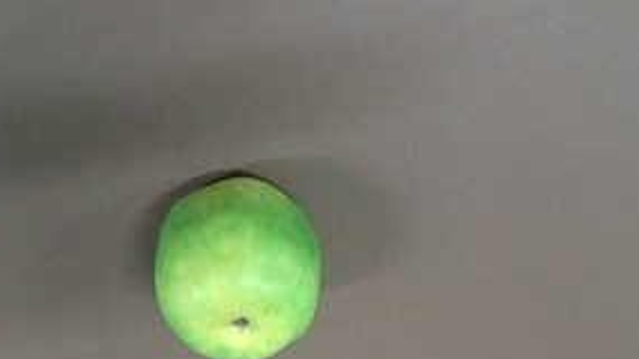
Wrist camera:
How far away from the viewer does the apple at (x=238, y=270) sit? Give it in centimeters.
About 37.7 cm.
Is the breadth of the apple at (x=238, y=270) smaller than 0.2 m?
yes
